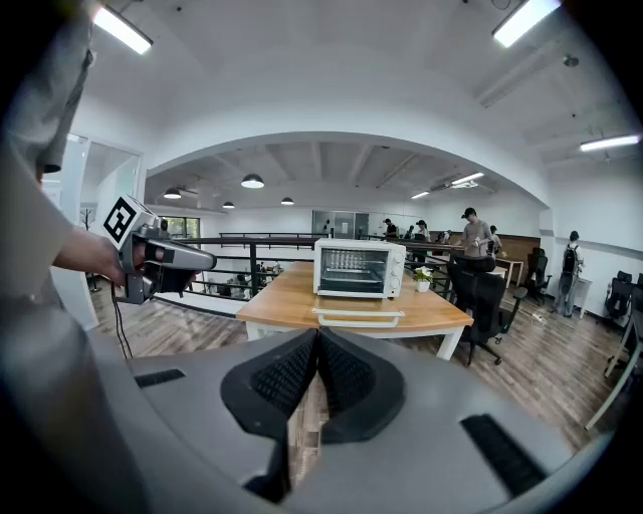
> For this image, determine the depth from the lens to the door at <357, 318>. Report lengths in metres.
0.517m.
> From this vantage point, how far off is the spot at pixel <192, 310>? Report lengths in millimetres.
1658mm.
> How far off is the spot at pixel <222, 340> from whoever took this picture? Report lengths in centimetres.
127.8cm.
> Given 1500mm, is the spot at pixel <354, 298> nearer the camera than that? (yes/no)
Yes.
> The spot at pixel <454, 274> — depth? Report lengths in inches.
39.4in.
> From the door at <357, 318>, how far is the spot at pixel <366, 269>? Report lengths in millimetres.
464mm.
